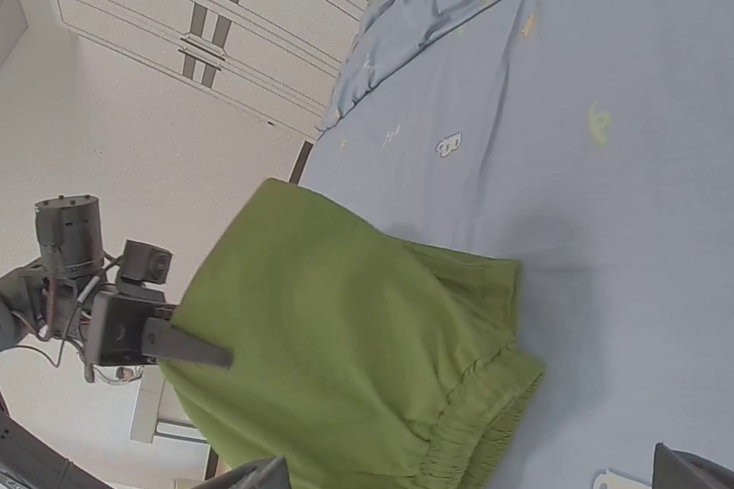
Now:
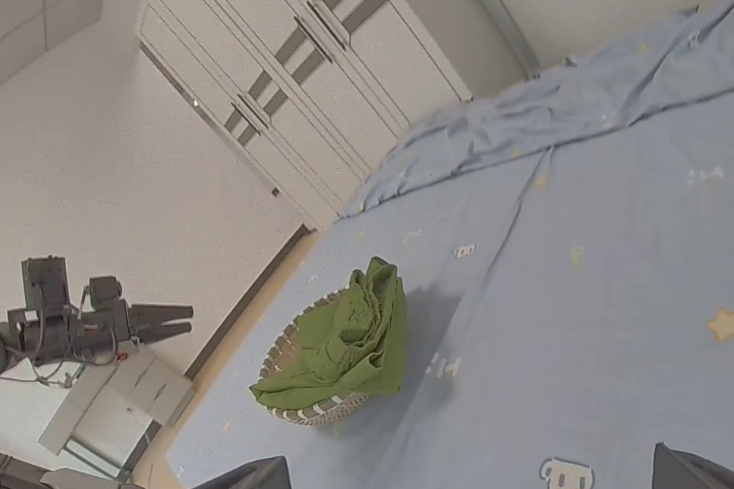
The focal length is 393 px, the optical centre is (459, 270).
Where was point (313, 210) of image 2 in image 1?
[307, 128]
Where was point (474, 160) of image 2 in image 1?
[443, 21]
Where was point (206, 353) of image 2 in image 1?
hidden
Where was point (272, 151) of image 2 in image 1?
[240, 82]
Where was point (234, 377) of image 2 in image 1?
hidden
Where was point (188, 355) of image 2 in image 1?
hidden
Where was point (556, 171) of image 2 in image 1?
[546, 9]
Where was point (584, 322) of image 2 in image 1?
[629, 241]
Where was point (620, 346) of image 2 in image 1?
[693, 281]
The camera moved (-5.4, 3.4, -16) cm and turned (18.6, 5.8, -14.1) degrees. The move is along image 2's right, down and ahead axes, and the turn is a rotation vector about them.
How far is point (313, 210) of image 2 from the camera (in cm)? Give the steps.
In image 1: (307, 128)
Lens distortion: too large to triangulate
Depth ≈ 245.3 cm
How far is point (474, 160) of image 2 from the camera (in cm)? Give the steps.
In image 1: (443, 21)
Lens distortion: too large to triangulate
Depth ≈ 94.4 cm
